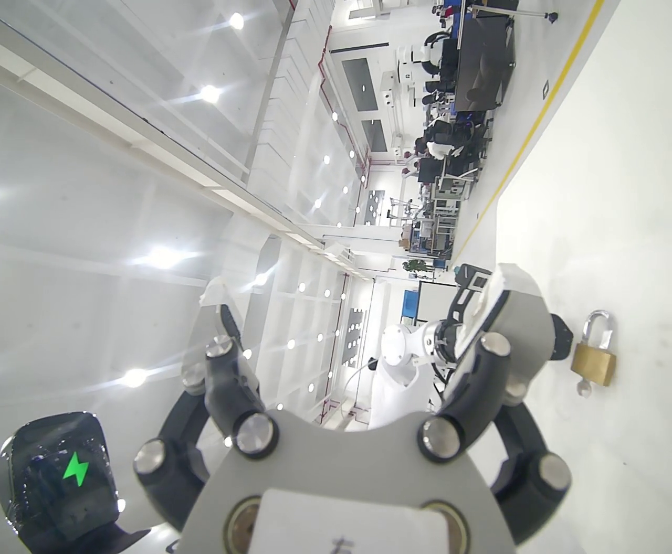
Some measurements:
Operator: What's the camera's distance to the spot at pixel (171,72)? (Unit: m)
Robot: Estimated at 2.57 metres.
Operator: When you look at this picture and think about how far things are from the camera, which would you say is nearer, the spot at pixel (149,365) or the spot at pixel (503,106)?
Robot: It's the spot at pixel (149,365).
Operator: is the spot at pixel (529,255) nearer to camera compared to the spot at pixel (118,416)
Robot: yes
Operator: Distance of the spot at pixel (138,339) from the lens? (Unit: m)
Robot: It's about 2.54 metres away.
Operator: In the actual world, the spot at pixel (171,72) is how far from the spot at pixel (125,180)? (Unit: m)
Robot: Estimated: 1.31 metres.
Operator: How far do you reckon the spot at pixel (529,255) is from the spot at pixel (149,365)? (Unit: m)
Robot: Best guess: 3.50 metres.
